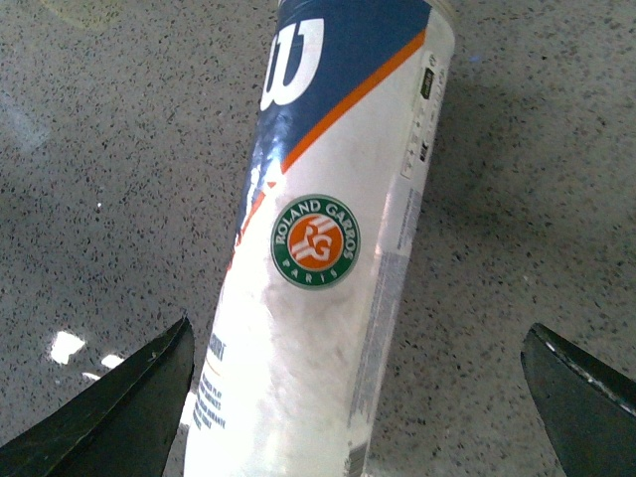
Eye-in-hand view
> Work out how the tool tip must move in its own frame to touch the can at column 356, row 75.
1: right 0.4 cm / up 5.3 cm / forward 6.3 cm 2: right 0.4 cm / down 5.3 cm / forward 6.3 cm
1
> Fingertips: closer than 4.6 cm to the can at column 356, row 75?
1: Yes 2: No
2
